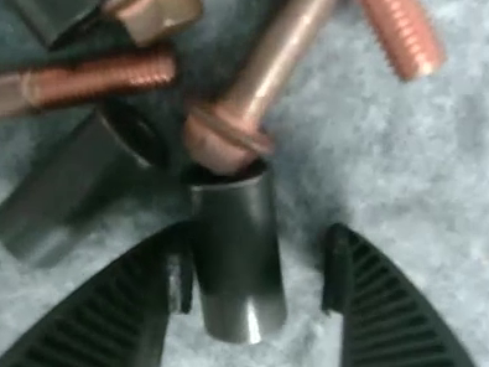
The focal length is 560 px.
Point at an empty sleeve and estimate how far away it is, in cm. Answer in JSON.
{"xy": [235, 262], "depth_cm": 10.4}
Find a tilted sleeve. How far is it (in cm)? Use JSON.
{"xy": [68, 187], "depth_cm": 10.0}
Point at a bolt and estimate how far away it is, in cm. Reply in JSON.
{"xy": [272, 76], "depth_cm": 9.7}
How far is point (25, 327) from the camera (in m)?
0.123
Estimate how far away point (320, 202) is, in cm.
11.0
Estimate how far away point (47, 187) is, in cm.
10.0
